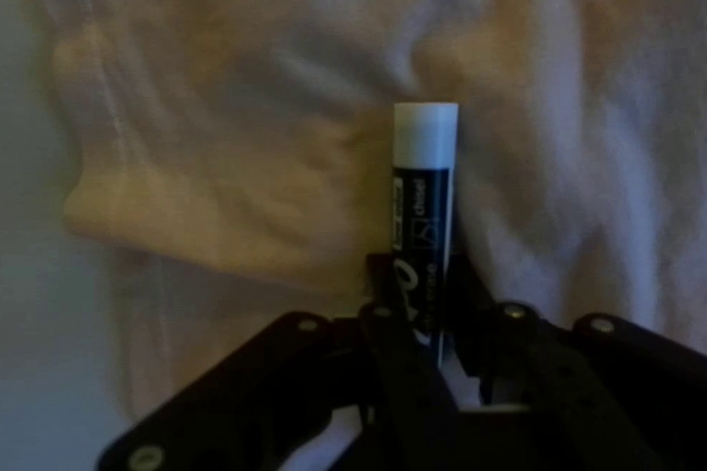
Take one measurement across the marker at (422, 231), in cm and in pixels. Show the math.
Real size ≈ 1.7 cm
Opposite edges: (393, 230), (452, 232)
Size in the image = √((452 − 393)² + (232 − 230)²) = 59 px
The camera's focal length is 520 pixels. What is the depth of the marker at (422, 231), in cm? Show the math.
Distance from the camera = focal length × real size / size in the image = 520 × 1.7 / 59 = 15.0 cm
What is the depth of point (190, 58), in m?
0.180
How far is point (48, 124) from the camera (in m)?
0.211
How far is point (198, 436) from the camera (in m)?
0.087
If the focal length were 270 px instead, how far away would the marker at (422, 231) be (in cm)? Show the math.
Distance from the camera = focal length × real size / size in the image = 270 × 1.7 / 59 = 7.8 cm
